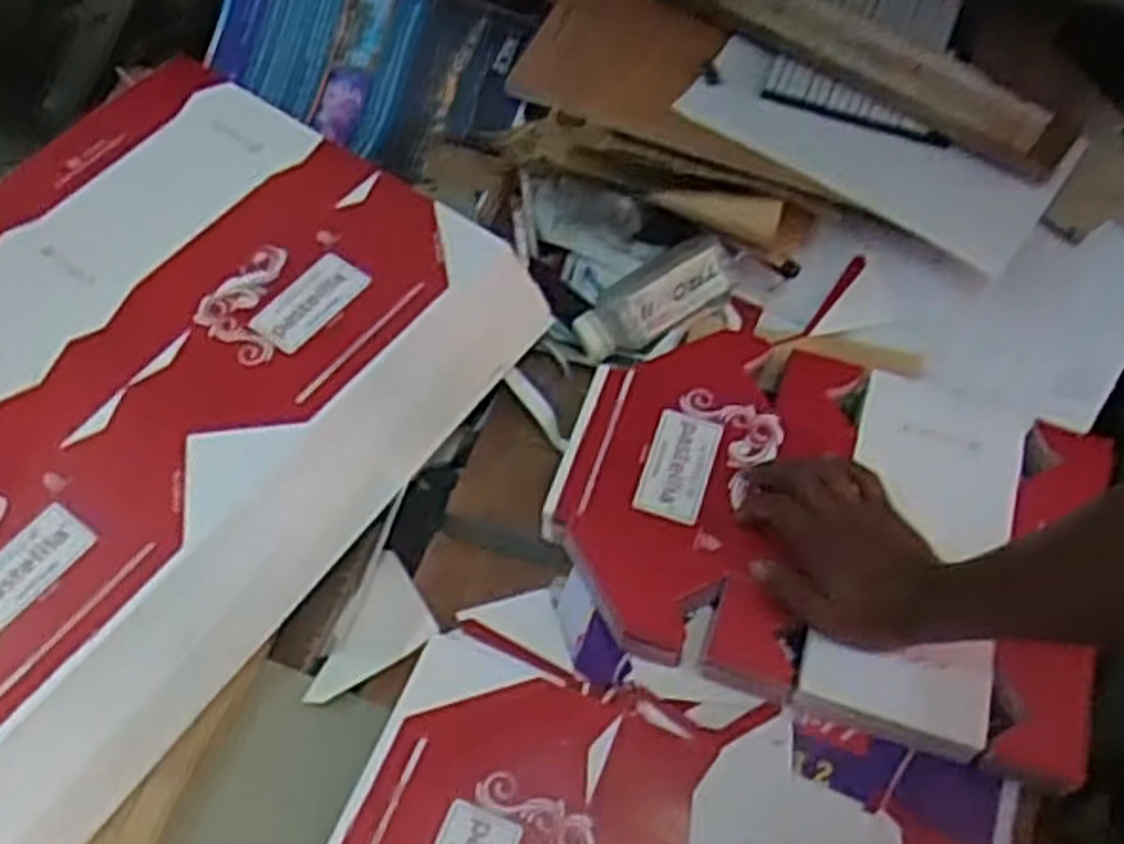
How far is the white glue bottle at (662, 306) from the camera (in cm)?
86.5
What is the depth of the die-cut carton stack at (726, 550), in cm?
79.6
